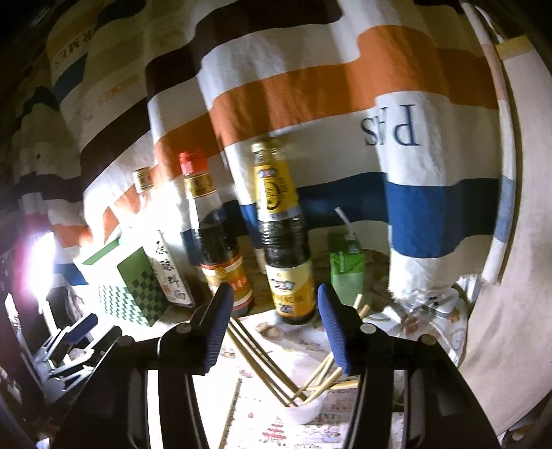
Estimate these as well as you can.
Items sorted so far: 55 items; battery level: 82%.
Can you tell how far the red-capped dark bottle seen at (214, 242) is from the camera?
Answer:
11.1 in
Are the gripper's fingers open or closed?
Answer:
The gripper's fingers are open.
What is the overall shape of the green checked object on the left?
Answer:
It is shaped like a box.
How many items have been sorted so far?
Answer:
So far, 55 items have been sorted.
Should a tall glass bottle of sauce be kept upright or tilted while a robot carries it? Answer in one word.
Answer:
Upright
